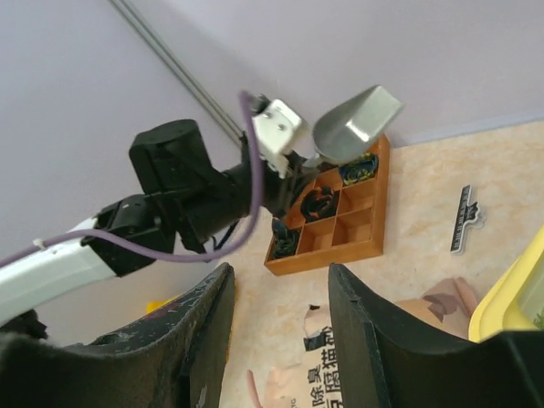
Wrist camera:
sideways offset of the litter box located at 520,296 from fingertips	right: 26.8 centimetres
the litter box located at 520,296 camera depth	40.9 centimetres
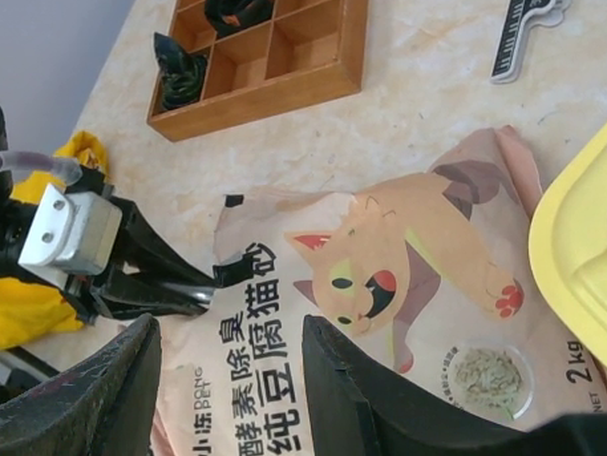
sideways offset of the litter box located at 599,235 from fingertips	right: 18.3 centimetres
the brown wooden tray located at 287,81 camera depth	51.9 centimetres
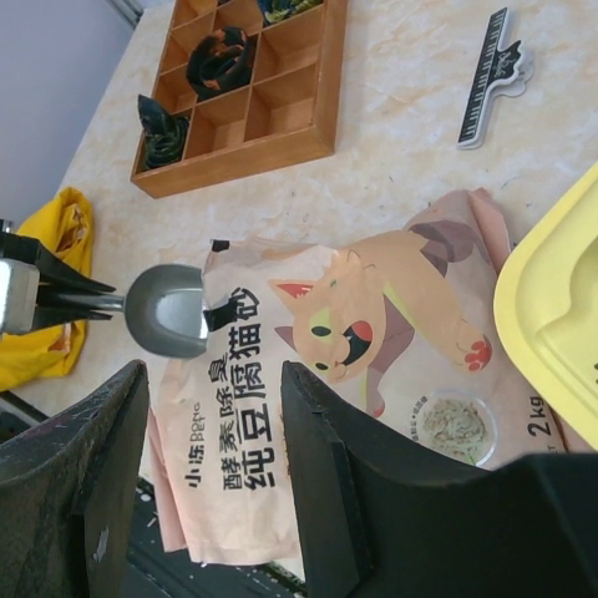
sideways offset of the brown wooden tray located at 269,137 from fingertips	right: 4.7 centimetres
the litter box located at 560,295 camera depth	26.2 centimetres
